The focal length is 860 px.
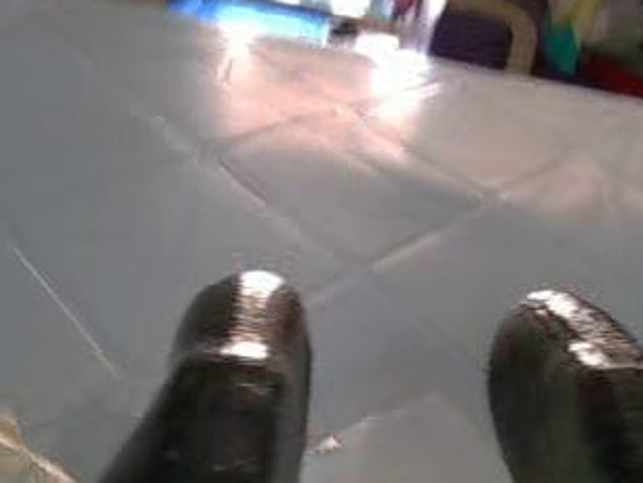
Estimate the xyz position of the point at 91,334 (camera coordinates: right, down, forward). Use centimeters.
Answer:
(-7.5, 3.0, 28.3)

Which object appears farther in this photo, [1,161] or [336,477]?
[1,161]

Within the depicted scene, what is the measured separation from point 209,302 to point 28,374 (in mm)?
187

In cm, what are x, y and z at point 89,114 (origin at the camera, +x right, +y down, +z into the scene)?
(-11.4, -6.2, 42.5)

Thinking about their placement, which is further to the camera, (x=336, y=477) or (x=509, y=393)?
(x=336, y=477)

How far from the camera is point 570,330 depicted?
8.8 centimetres

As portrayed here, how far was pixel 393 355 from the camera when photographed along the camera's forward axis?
0.30 metres

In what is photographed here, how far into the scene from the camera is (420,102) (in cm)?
52.9

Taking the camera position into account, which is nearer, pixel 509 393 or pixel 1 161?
pixel 509 393

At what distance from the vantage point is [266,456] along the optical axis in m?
0.07

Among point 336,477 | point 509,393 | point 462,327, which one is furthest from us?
point 462,327

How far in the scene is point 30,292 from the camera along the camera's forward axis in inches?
11.72

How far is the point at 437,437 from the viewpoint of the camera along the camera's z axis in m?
0.27

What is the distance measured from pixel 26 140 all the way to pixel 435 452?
0.24m

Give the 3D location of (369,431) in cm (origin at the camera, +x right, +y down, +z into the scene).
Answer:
(1.5, 5.8, 26.2)

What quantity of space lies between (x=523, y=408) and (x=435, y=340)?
0.756ft

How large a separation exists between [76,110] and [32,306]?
0.536 ft

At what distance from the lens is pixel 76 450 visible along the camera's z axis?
240 millimetres

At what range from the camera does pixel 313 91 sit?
513 mm

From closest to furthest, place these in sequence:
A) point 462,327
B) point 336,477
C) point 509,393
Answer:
point 509,393 → point 336,477 → point 462,327

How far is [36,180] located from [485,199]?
0.21 metres

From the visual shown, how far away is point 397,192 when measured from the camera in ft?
1.37

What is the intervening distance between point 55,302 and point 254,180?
13.1cm
